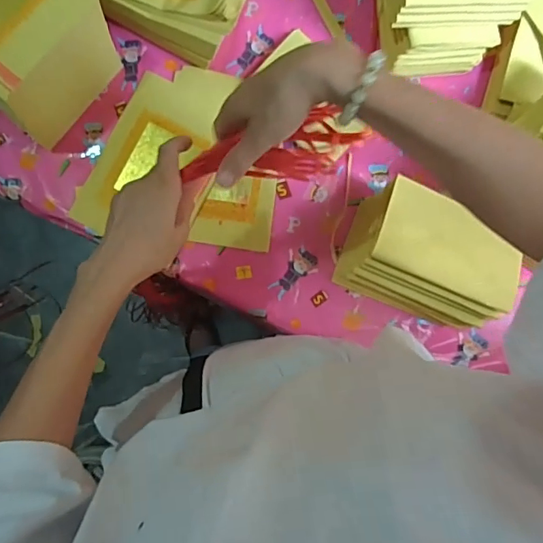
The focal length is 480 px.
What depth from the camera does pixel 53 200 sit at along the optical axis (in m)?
0.641

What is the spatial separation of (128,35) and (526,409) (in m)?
0.645

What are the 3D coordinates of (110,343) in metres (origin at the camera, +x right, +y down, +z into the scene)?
(-0.474, 0.210, 1.372)

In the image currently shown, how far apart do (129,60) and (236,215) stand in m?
0.266

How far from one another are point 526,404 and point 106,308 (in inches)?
11.77

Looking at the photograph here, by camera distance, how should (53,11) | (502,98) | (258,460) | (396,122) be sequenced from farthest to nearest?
(502,98), (53,11), (396,122), (258,460)

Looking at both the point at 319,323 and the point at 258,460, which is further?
the point at 319,323

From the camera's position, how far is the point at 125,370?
1.375m

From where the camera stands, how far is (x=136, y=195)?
40.8 cm

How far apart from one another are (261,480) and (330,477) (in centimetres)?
3.6

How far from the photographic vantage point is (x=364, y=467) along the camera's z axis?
0.806 feet

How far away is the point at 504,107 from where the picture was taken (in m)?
0.653

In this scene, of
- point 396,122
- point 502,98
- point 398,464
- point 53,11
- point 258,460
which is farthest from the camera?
point 502,98

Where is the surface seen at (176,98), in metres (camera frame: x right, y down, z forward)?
(-0.134, -0.242, 0.662)

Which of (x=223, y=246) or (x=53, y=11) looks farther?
(x=223, y=246)

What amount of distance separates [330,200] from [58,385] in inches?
16.86

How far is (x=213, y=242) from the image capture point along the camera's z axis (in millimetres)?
656

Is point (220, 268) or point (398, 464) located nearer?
point (398, 464)

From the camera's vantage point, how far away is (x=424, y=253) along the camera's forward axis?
555 millimetres

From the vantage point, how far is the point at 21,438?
0.355 metres

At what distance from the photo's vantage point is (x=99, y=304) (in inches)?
15.07

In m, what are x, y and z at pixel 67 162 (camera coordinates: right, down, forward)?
(-0.283, -0.151, 0.641)

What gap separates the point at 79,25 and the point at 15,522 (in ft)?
1.675
